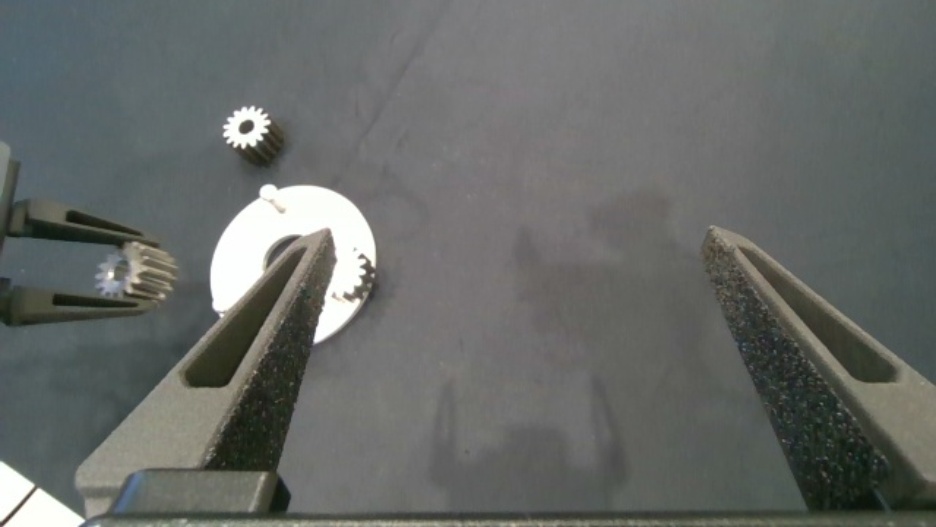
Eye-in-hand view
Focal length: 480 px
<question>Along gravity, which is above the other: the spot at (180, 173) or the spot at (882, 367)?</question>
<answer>The spot at (882, 367).</answer>
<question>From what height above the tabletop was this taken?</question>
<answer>0.360 m.</answer>
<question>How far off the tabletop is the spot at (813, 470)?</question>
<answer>0.266 m.</answer>
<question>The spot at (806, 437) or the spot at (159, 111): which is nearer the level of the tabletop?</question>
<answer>The spot at (159, 111).</answer>
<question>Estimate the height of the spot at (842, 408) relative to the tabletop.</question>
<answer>0.275 m.</answer>
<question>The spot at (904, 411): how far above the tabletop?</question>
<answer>0.279 m.</answer>
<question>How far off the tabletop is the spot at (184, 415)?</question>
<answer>0.290 m.</answer>
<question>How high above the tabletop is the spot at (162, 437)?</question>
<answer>0.292 m.</answer>
